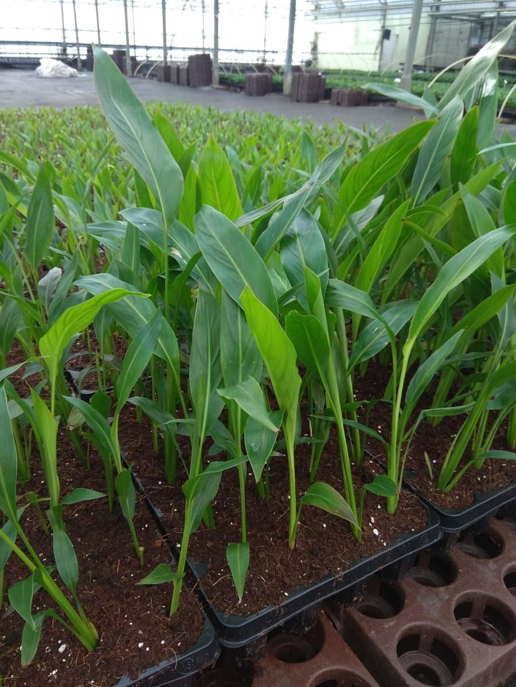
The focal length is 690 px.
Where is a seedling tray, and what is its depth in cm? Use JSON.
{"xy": [313, 591], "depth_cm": 71.7}
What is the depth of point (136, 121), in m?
0.659
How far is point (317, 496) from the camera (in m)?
0.693
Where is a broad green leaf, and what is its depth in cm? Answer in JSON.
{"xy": [137, 135], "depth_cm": 66.2}
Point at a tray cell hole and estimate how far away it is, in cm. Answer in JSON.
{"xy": [296, 646], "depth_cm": 77.3}
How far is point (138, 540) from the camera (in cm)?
75.2
